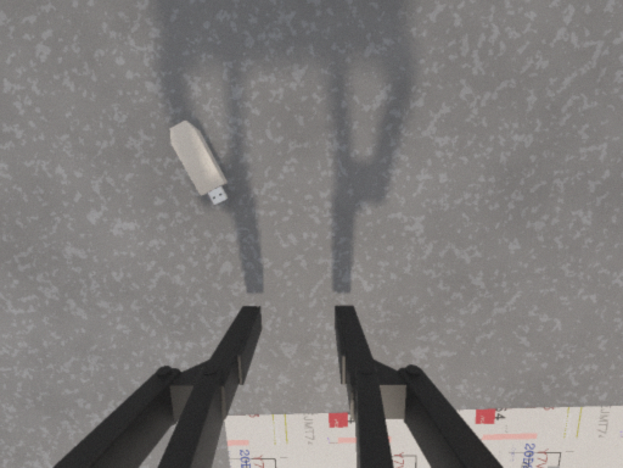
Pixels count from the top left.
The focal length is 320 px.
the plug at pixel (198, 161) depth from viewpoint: 6 in
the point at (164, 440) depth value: 7 in
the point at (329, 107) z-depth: 6 in
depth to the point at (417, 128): 6 in
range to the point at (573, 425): 7 in
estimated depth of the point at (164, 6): 6 in
